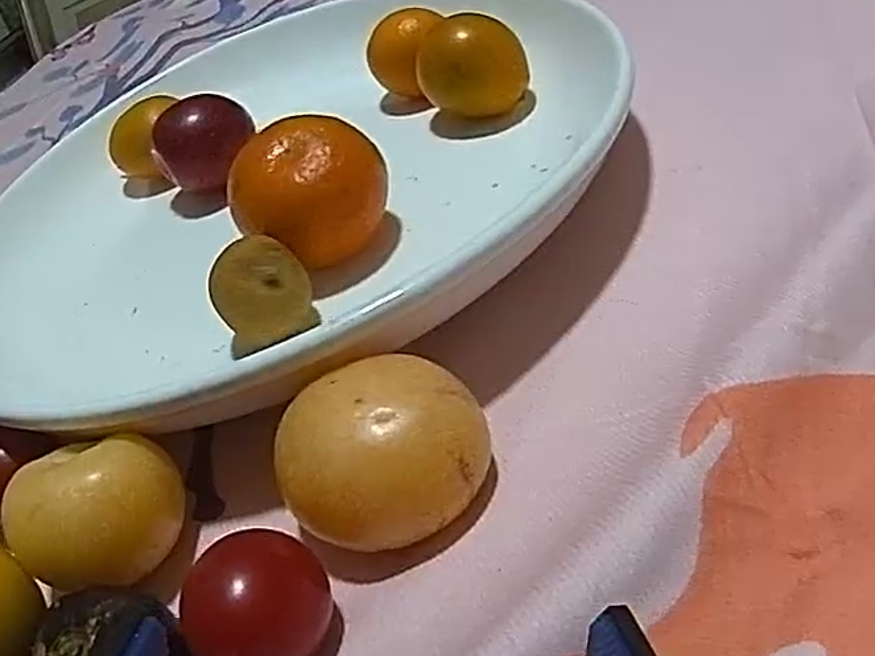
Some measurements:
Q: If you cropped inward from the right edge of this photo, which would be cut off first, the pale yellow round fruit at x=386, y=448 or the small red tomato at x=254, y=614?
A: the pale yellow round fruit
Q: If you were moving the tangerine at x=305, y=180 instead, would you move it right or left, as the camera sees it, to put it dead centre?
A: right
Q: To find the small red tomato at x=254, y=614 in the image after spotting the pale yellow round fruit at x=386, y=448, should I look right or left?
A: left
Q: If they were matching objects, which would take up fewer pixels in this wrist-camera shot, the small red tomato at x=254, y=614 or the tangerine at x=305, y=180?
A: the tangerine
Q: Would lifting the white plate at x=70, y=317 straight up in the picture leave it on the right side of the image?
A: no
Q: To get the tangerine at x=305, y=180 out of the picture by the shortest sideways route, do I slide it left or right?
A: left
